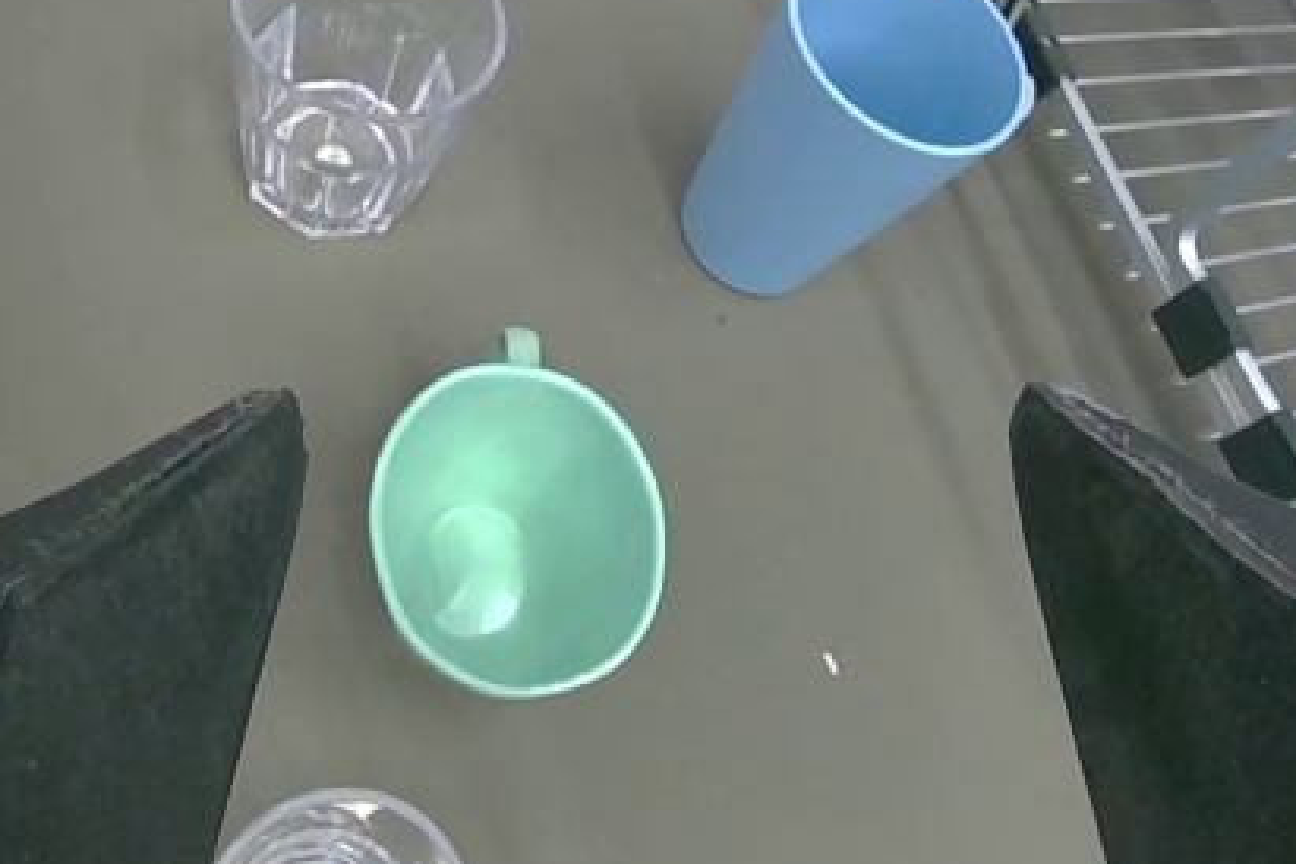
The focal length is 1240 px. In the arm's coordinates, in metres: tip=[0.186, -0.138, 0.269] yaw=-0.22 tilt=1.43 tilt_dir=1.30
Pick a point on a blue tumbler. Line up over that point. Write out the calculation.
Blue tumbler: at (887, 80)
Where the gripper would land: (346, 762)
Gap right in the image ≈ 0.153 m
Gap up in the image ≈ 0.232 m
Image right, in the arm's axes = (cos(yaw), sin(yaw)) = (cos(-0.22), sin(-0.22)) = (0.976, -0.218)
Image up, in the arm's axes = (-sin(yaw), cos(yaw)) = (0.218, 0.976)
Move = gap right × image right + gap up × image up = 0.153 × (0.976, -0.218) + 0.232 × (0.218, 0.976) = (0.200, 0.193) m
Goal = tip + move = (0.186, -0.138) + (0.200, 0.193) = (0.386, 0.055) m
Distance to move = √(0.200² + 0.193²) = 0.278 m
Lined up already (within 0.02 m)? 0.278 ≥ 0.02, so no
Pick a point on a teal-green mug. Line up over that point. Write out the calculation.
Teal-green mug: at (515, 490)
Where the gripper would land: (346, 762)
Gap right in the image ≈ 0.040 m
Gap up in the image ≈ 0.082 m
Image right, in the arm's axes = (cos(yaw), sin(yaw)) = (cos(-0.22), sin(-0.22)) = (0.976, -0.218)
Image up, in the arm's axes = (-sin(yaw), cos(yaw)) = (0.218, 0.976)
Move = gap right × image right + gap up × image up = 0.040 × (0.976, -0.218) + 0.082 × (0.218, 0.976) = (0.057, 0.071) m
Goal = tip + move = (0.186, -0.138) + (0.057, 0.071) = (0.243, -0.067) m
Distance to move = √(0.057² + 0.071²) = 0.091 m
Lined up already (within 0.02 m)? 0.091 ≥ 0.02, so no
